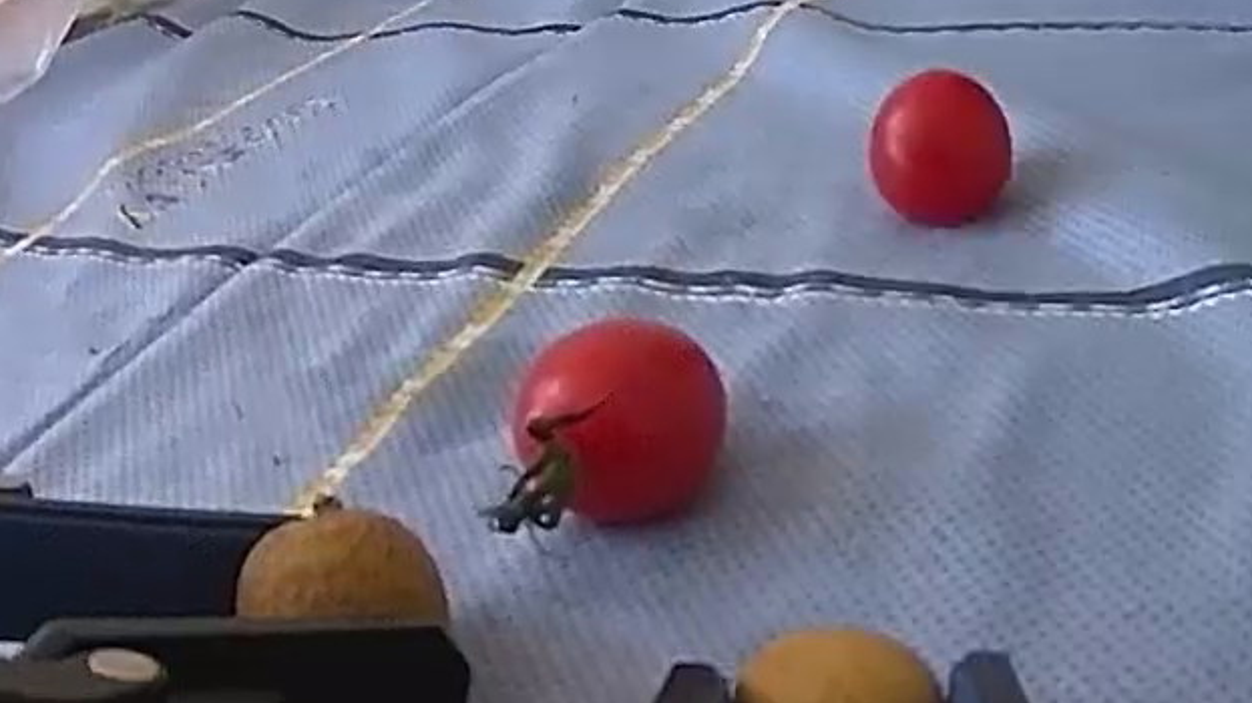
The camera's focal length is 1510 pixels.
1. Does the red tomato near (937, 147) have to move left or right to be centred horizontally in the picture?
left
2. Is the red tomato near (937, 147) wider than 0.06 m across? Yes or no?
no
